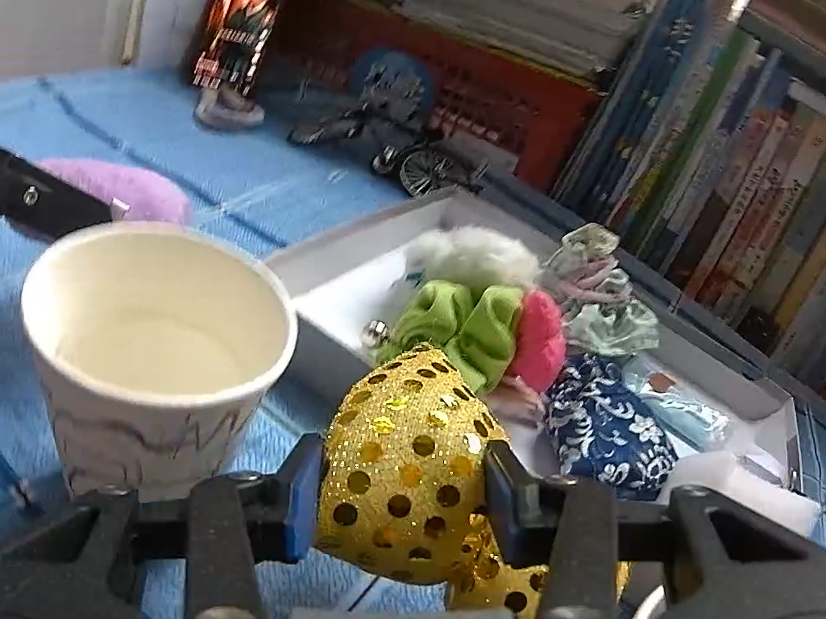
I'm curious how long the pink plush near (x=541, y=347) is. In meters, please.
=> 0.043
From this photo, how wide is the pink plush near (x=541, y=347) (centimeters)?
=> 2.5
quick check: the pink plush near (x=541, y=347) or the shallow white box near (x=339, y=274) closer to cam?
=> pink plush
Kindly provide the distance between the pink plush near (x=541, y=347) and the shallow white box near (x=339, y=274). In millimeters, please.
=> 131
